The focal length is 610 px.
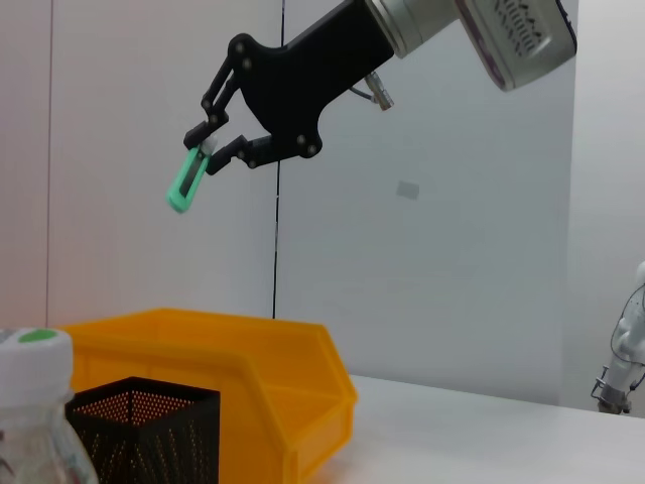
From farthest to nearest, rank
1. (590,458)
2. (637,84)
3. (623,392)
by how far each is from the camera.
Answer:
(637,84), (623,392), (590,458)

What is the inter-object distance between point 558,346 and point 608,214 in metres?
1.742

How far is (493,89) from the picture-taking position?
791mm

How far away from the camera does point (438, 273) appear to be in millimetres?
822

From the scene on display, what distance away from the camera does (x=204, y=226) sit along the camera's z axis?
754 millimetres

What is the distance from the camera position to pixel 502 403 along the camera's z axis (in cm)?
74.8

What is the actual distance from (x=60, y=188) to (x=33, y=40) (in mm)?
127

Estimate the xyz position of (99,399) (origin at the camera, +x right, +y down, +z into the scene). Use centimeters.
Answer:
(-13.0, 9.4, 37.3)

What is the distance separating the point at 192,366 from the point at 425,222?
46.4 cm

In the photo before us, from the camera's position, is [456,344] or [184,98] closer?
[184,98]

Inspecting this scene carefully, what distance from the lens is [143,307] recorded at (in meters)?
0.667

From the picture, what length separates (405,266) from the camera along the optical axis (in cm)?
83.8

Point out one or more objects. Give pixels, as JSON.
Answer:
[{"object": "green art knife", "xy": [188, 182]}]

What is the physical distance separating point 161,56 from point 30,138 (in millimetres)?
197

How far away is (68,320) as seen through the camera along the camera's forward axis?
0.577m

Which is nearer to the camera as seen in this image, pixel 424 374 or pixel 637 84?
pixel 424 374

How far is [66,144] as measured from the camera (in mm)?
564

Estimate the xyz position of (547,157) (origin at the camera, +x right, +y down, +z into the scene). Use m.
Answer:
(0.289, -0.108, 0.771)
